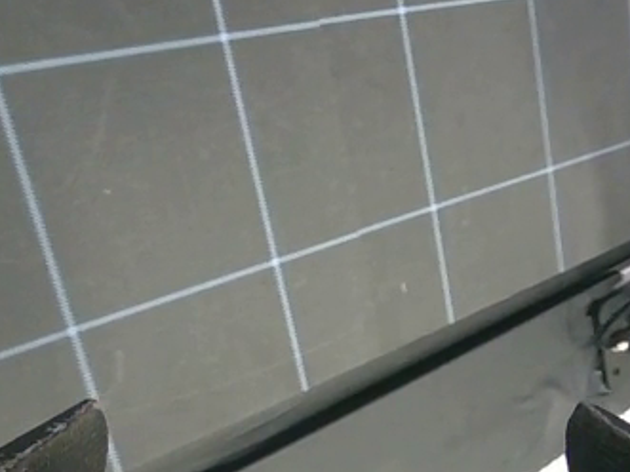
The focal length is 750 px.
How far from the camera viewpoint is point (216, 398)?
36.2 centimetres

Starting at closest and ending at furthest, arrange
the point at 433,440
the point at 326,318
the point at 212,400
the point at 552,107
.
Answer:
1. the point at 212,400
2. the point at 326,318
3. the point at 433,440
4. the point at 552,107

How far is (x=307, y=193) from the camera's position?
0.386 meters

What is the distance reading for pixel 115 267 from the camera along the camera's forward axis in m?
0.333

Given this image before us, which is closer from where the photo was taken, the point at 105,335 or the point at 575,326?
the point at 105,335

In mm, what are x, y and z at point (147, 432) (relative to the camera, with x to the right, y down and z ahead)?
(-78, 92, 343)

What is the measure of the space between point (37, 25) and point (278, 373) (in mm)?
191

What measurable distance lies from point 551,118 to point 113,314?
30.6cm

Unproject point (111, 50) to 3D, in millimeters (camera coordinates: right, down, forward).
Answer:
(-86, -77, 331)

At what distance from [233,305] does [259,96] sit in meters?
0.101

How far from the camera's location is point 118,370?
335mm

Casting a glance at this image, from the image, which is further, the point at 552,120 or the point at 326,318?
the point at 552,120

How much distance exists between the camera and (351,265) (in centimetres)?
40.3

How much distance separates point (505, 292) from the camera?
47.0cm

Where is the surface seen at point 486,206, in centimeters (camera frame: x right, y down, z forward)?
(10.5, -1.7, 45.7)

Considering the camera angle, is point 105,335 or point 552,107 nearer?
point 105,335

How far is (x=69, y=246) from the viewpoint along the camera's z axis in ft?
1.058

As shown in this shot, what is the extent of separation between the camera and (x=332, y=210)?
0.395 meters

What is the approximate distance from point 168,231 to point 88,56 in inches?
3.16

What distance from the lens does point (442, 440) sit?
44.0cm

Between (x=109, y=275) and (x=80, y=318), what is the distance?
2.3 cm

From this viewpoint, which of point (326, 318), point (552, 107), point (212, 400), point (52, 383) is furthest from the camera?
point (552, 107)

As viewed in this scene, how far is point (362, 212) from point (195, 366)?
0.122 metres
